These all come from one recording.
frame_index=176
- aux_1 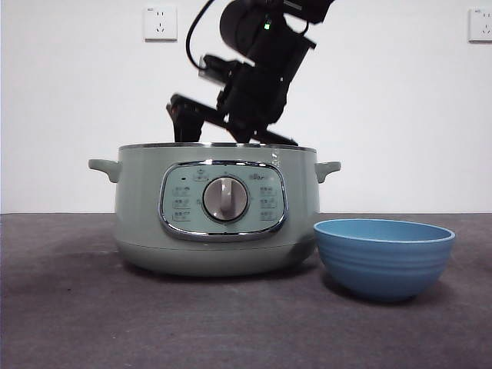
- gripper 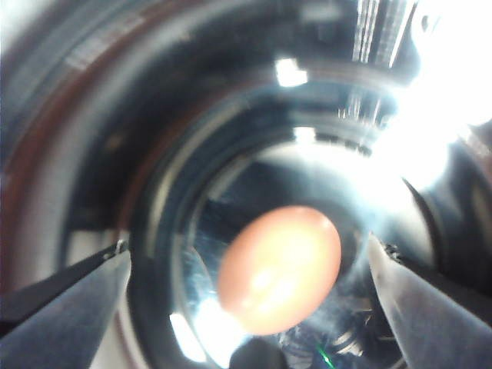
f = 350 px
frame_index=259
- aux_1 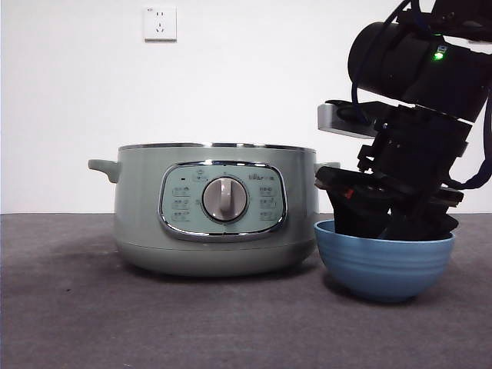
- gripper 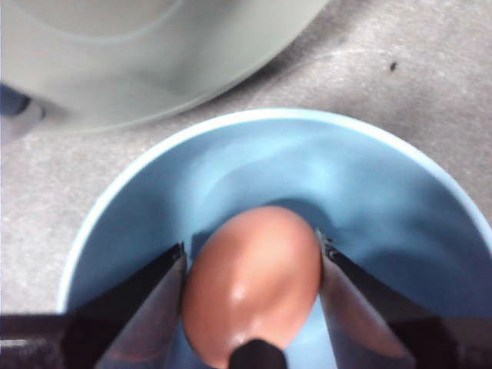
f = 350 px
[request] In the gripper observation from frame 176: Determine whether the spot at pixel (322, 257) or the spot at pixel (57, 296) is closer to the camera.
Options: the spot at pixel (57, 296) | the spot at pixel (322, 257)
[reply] the spot at pixel (57, 296)
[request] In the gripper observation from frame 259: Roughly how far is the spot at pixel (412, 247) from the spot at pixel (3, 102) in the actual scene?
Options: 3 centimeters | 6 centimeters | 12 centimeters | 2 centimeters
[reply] 12 centimeters
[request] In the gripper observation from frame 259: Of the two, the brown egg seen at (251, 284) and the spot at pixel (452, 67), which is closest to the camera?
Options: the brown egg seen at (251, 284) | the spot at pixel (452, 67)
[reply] the brown egg seen at (251, 284)
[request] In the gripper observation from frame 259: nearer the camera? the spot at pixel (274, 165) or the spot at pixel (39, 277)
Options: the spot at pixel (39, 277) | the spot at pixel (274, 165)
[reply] the spot at pixel (274, 165)
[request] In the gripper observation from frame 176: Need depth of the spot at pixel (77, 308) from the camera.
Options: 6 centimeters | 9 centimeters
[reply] 9 centimeters
